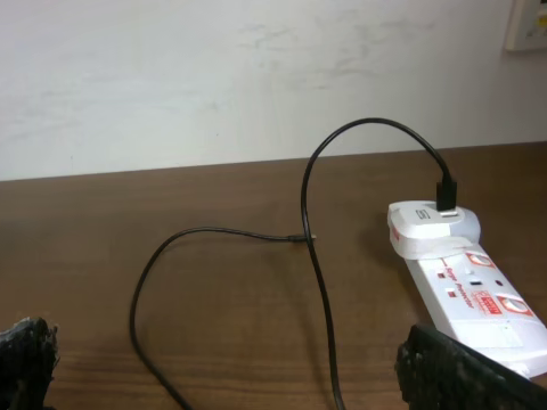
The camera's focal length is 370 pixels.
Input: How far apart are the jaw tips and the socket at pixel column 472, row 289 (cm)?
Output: 27.9 centimeters
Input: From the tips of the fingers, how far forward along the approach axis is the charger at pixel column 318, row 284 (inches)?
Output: 8.7 inches
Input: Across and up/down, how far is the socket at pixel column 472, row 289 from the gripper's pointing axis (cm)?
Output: Right: 19.2 centimeters; down: 11.3 centimeters
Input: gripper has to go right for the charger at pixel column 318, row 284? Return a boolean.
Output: True
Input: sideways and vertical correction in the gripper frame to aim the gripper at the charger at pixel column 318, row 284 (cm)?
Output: Right: 8.3 centimeters; down: 14.7 centimeters
